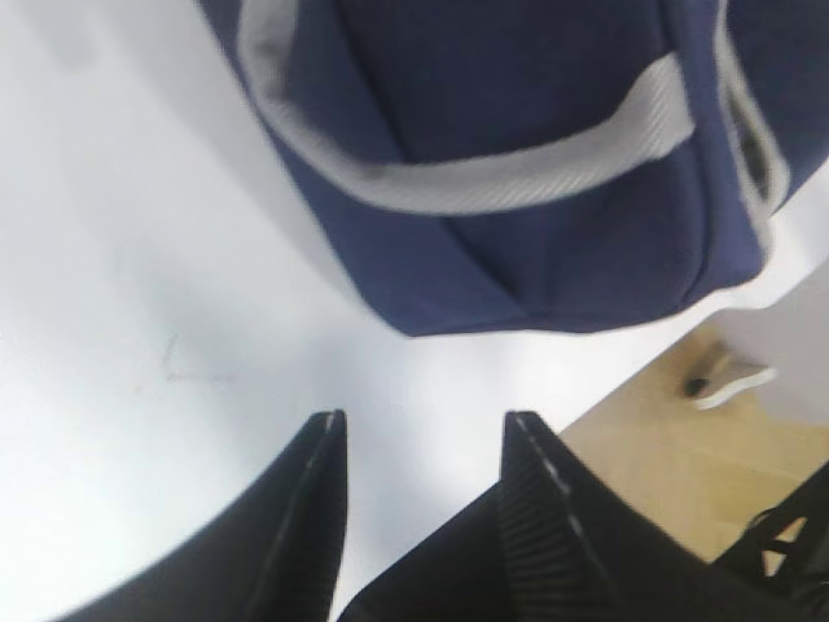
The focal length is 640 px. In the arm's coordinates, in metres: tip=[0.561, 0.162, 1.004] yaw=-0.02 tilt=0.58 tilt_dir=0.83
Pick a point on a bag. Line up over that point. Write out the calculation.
Bag: at (551, 165)
Going straight down, the gripper lands at: (247, 375)
Offset right in the image ≈ 0.051 m
Offset up in the image ≈ 0.069 m
Image right, in the arm's axes = (cos(yaw), sin(yaw)) = (cos(-0.02), sin(-0.02)) = (1.000, -0.020)
Image up, in the arm's axes = (-sin(yaw), cos(yaw)) = (0.020, 1.000)
Move = offset right · image right + offset up · image up = 0.051 · (1.000, -0.020) + 0.069 · (0.020, 1.000) = (0.052, 0.068) m
Target = tip + move = (0.561, 0.162) + (0.052, 0.068) = (0.613, 0.230) m
Distance to move = √(0.052² + 0.068²) = 0.086 m
Lined up to begin with (within 0.02 m)? 0.086 ≥ 0.02, so no
